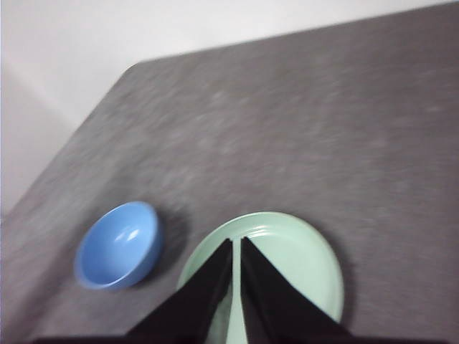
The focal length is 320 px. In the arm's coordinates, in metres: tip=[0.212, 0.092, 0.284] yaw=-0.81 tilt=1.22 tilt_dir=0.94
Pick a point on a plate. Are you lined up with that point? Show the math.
Plate: at (301, 262)
Going straight down, the gripper lands: below the picture
Gap right in the picture ~ -0.035 m
Gap up in the picture ~ 0.139 m
Picture right, in the arm's axes = (cos(yaw), sin(yaw)) = (cos(-0.81), sin(-0.81)) = (0.689, -0.724)
Picture up, in the arm's axes = (-sin(yaw), cos(yaw)) = (0.724, 0.689)
Move = gap right * picture right + gap up * picture up = -0.035 * (0.689, -0.724) + 0.139 * (0.724, 0.689) = (0.077, 0.121) m
Target = tip + move = (0.212, 0.092) + (0.077, 0.121) = (0.289, 0.213) m
Distance to move = sqrt(0.077**2 + 0.121**2) = 0.143 m
Lined up (within 0.02 m)? 0.143 >= 0.02, so no
